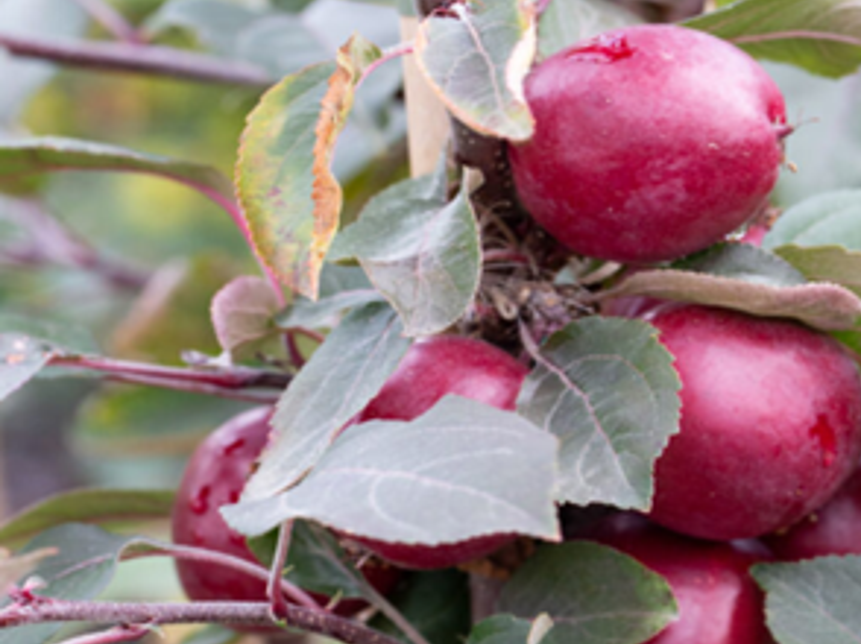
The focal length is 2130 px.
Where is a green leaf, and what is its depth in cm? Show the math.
Pixel: (423, 481)
Opposite edges: (224, 513), (554, 463)
Apparent size = √((554 - 224)² + (513 - 463)²) = 334 px
Actual size ≈ 7.5 cm
Distance from the camera = focal length · actual size / apparent size = 2130 · 7.5 / 334 = 47.8 cm
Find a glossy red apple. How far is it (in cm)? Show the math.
Pixel: (648, 144)
Opposite edges: (513, 174), (783, 112)
Apparent size = √((783 - 513)² + (174 - 112)²) = 277 px
Actual size ≈ 7.0 cm
Distance from the camera = focal length · actual size / apparent size = 2130 · 7.0 / 277 = 53.8 cm
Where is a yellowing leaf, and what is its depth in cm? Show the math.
Pixel: (300, 165)
Opposite edges: (276, 273), (355, 36)
Apparent size = √((355 - 276)² + (273 - 36)²) = 250 px
Actual size ≈ 6.3 cm
Distance from the camera = focal length · actual size / apparent size = 2130 · 6.3 / 250 = 53.7 cm
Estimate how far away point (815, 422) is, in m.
0.564
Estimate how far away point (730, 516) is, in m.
0.571
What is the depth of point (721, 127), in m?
0.536
